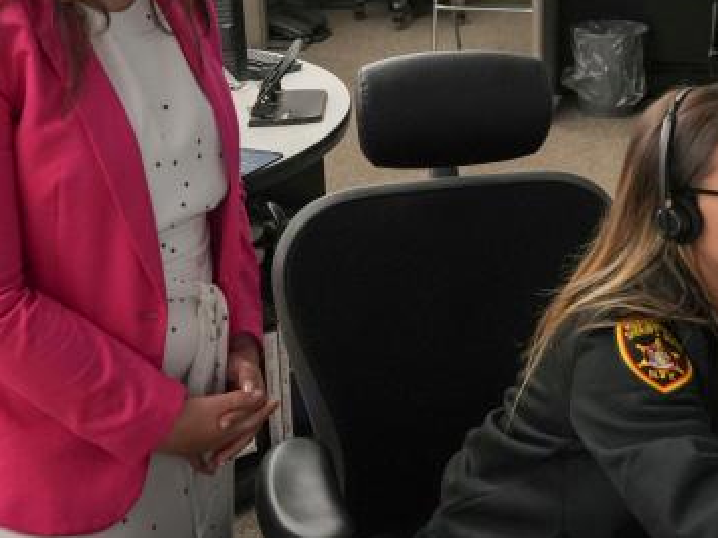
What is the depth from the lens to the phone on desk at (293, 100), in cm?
295.7
